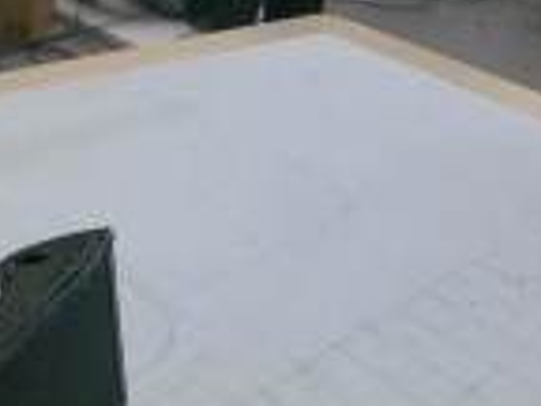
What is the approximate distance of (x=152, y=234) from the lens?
1.172ft

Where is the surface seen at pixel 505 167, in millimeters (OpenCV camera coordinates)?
(136, -20, 461)

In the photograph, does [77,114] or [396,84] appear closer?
[77,114]

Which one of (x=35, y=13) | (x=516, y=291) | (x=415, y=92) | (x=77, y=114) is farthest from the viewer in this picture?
(x=35, y=13)

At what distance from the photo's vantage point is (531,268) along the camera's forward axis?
36.8 cm

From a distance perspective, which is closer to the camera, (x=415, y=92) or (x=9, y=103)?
(x=9, y=103)

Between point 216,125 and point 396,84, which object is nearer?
point 216,125

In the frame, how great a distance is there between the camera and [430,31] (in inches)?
112.22

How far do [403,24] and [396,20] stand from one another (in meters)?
0.04

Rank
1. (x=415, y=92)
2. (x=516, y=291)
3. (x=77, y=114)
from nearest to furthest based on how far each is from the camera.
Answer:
(x=516, y=291)
(x=77, y=114)
(x=415, y=92)

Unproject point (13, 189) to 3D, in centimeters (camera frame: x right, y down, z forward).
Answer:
(-11.5, -0.5, 37.8)

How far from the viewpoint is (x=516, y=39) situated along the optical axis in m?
2.91

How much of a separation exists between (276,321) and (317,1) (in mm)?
1245

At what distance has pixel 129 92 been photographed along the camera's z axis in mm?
491

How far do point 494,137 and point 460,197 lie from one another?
94 mm

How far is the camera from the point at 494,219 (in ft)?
1.33

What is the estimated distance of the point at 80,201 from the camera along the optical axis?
37.5 centimetres

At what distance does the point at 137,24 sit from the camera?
8.120 feet

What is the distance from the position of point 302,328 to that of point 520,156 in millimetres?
228

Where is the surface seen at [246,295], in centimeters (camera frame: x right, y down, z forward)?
(-0.9, 3.7, 32.5)

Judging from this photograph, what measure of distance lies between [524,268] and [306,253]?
0.10m

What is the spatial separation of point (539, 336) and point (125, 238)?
177 mm

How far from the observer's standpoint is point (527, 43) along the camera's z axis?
2895mm
